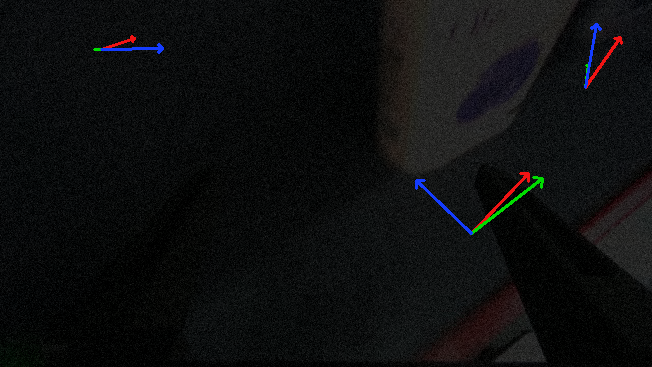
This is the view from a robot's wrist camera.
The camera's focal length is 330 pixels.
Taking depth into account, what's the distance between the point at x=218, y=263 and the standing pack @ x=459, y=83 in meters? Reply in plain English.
0.256 metres
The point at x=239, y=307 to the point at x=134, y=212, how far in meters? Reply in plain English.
Best guess: 0.163 metres.
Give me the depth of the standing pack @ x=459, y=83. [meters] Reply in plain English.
Maybe 0.242 metres.
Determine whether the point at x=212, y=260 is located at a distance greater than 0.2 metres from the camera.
yes
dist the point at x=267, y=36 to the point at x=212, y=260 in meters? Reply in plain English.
They're about 0.232 metres apart.
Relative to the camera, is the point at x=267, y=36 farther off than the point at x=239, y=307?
yes
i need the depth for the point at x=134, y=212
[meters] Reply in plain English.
About 0.355 metres.
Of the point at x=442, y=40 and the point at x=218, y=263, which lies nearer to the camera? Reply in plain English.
The point at x=442, y=40, it seems.
